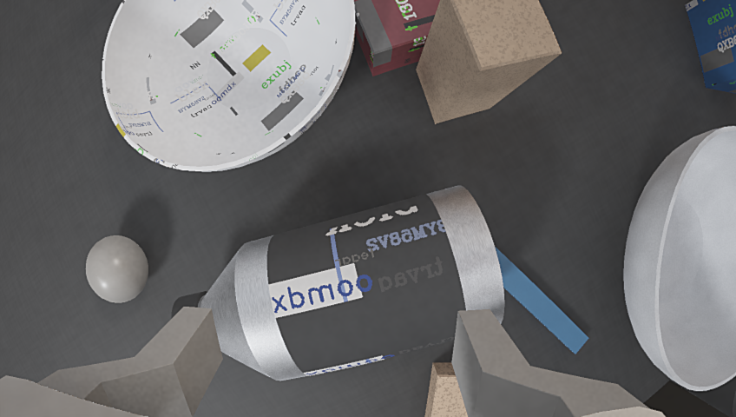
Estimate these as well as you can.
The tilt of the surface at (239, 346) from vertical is 54°.
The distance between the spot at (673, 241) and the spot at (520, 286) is 12 cm.
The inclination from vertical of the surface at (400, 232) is 49°.
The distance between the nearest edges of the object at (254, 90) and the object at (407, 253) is 3 cm.
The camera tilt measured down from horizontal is 89°.
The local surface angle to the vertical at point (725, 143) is 15°.
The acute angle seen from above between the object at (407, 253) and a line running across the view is 15°.
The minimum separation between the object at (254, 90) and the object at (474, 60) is 3 cm.
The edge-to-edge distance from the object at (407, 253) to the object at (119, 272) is 3 cm.
